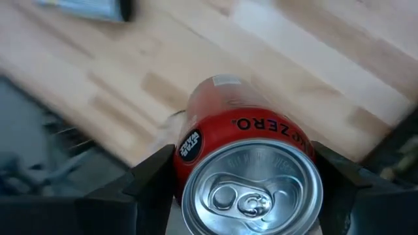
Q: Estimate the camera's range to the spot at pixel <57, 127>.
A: 395mm.
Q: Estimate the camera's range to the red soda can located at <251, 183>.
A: 75mm.
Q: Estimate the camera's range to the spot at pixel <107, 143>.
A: 421mm.
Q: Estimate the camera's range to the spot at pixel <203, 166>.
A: 72mm.
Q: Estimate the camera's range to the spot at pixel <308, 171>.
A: 74mm.
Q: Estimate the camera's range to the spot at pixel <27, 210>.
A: 35mm.
